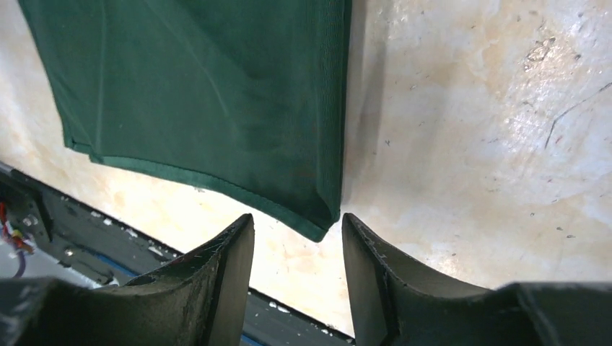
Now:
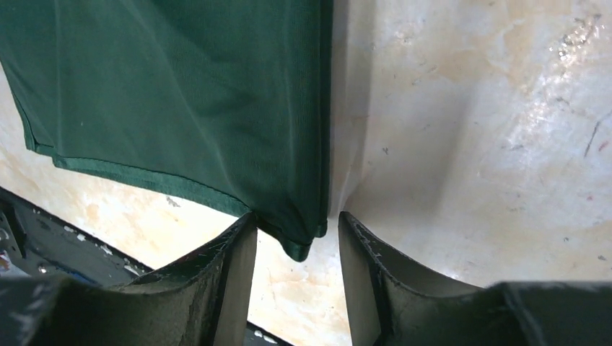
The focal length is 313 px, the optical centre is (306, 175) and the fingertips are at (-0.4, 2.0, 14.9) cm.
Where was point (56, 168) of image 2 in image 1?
[91, 162]
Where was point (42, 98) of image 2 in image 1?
[84, 103]
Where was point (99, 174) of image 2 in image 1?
[133, 169]
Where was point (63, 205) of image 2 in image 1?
[91, 191]
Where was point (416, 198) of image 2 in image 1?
[412, 182]
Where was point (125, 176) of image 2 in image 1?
[158, 173]
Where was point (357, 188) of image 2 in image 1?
[364, 174]
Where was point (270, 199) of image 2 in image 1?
[294, 194]
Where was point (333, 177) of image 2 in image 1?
[345, 165]
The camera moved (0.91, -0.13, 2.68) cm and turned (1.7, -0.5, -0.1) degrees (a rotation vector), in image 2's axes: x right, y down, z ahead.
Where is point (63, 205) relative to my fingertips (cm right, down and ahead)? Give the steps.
Match in image 1: (91, 191)
Lens distortion: small
Corrected for the turn = (91, 191) rotated by (-1.7, 0.5, 0.1) degrees = (95, 200)
Parallax in x = 95 - 63 = 32 px
Pixels from centre = 95 - 306 = -211 px
Depth = (focal length * move right - pixels from centre * move ahead) / parallax = (313 * 0.91 - (-211) * 2.68) / 32 = (284.83 - (-565.48)) / 32 = 850.31 / 32 = 26.6 cm
Right of the camera ~ -20.9 cm
Down from the camera ~ 2.6 cm
From the fingertips = (right, down, depth) - fingertips = (-20.9, 2.6, 26.6) - (-0.4, 2.0, 14.9) = (-20.5, 0.6, 11.7) cm
Between the fingers? no
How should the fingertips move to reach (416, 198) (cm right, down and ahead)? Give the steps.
Match in image 1: (412, 182)
Lens distortion: small
Corrected for the turn = (412, 182) rotated by (-1.7, 0.5, 0.1) degrees = (415, 192)
Parallax in y = 192 - 198 = -6 px, too small to triangulate
Estimated depth ~ 13.2 cm
Right of the camera = (x - centre x) * depth / focal length = (416 - 306) * 13.2 / 313 = 4.6 cm
Down from the camera = (y - centre y) * depth / focal length = (198 - 175) * 13.2 / 313 = 1.0 cm
From the fingertips = (right, down, depth) - fingertips = (4.6, 1.0, 13.2) - (-0.4, 2.0, 14.9) = (5.0, -1.0, -1.7) cm
Between the fingers? no
